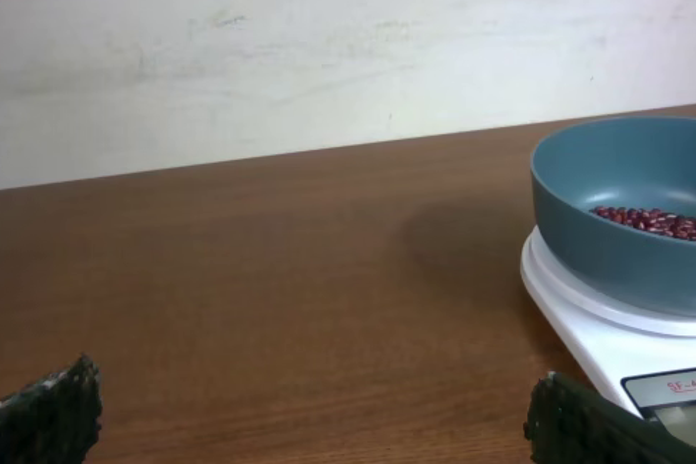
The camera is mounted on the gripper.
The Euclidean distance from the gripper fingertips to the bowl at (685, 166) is 0.364 m.
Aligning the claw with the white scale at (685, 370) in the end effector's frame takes 0.198 m right and 0.106 m down.
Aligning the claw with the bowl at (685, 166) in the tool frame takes 0.263 m right and 0.032 m down.
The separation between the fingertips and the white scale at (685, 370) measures 0.255 m.
